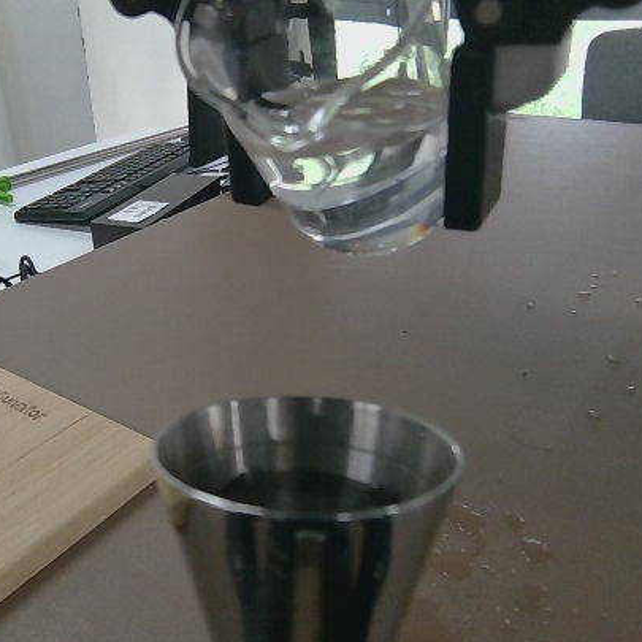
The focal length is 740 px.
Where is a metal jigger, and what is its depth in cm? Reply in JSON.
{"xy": [347, 501], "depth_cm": 13.0}
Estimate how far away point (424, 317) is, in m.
0.589
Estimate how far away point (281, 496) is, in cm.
13.1
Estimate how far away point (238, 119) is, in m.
0.151
